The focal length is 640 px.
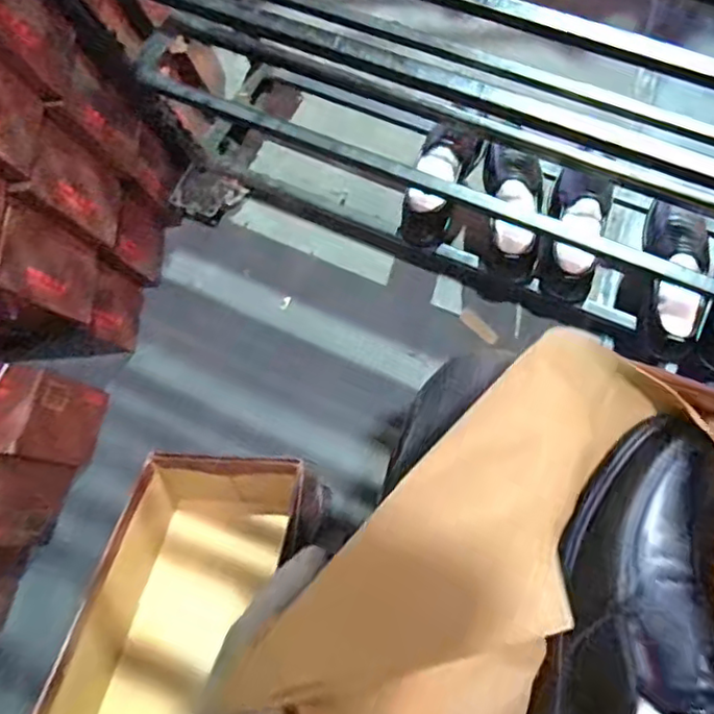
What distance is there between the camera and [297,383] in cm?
120.8

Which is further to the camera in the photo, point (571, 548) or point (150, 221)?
point (150, 221)

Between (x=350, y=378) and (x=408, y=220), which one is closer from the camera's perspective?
(x=408, y=220)

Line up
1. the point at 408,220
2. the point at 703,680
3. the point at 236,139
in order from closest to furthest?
the point at 703,680 → the point at 408,220 → the point at 236,139

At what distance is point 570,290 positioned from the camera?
94.9 cm

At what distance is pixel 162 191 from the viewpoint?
113.6 centimetres

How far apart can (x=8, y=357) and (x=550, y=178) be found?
86.5cm

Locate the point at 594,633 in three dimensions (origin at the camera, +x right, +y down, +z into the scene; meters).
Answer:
(0.148, 0.162, 0.414)

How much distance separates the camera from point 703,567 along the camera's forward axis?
404mm

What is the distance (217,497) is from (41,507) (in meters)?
0.253

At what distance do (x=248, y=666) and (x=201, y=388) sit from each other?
92.4 centimetres

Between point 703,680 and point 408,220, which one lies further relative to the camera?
point 408,220

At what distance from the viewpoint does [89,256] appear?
0.984 m

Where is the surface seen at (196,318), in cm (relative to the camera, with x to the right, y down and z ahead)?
(-27.8, -8.7, 123.0)

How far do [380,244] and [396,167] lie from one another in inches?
13.69

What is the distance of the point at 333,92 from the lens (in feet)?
3.766

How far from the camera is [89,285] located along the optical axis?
997 millimetres

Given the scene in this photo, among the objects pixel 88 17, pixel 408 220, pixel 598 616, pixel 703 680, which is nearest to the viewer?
pixel 703 680

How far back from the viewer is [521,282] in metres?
0.967

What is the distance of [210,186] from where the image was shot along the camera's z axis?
1.162 m

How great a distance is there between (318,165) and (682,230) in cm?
68.3

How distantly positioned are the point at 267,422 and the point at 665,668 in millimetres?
882

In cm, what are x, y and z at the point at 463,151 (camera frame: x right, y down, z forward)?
(17.1, -33.2, 96.9)
